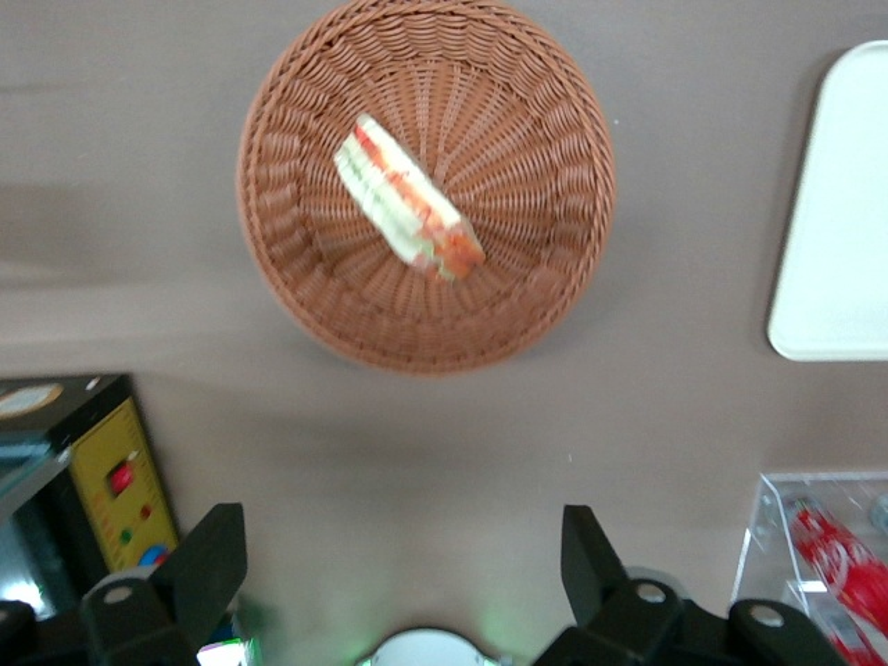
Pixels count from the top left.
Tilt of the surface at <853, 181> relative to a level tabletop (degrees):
0 deg
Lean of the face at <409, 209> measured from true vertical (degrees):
41 deg
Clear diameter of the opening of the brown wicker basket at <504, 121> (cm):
27.4cm
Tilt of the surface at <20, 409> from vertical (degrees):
1 deg
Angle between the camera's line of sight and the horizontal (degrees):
69 deg
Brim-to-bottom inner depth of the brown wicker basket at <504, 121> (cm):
4.3cm
